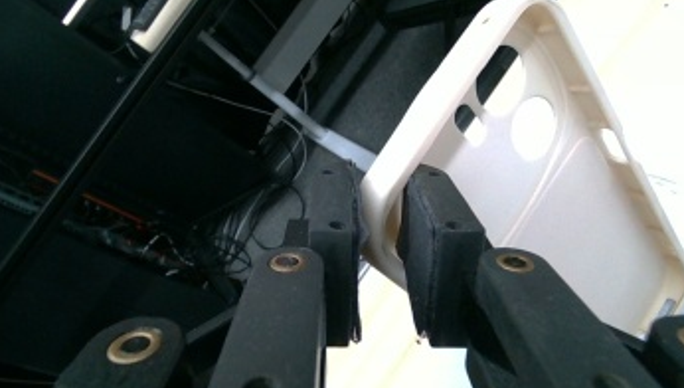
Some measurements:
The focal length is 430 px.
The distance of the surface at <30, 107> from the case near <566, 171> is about 1550mm.
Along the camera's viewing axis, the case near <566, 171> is 173mm out.
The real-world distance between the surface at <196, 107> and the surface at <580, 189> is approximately 1554mm.
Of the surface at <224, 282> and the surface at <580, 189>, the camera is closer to the surface at <580, 189>.
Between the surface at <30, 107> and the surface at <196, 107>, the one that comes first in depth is the surface at <30, 107>.
